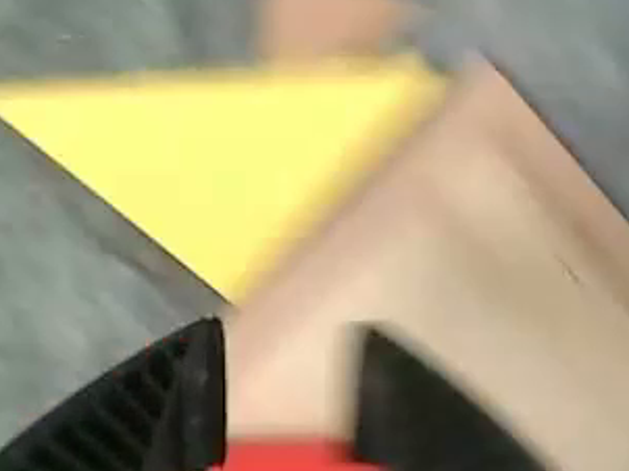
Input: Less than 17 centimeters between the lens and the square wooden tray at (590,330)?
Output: no
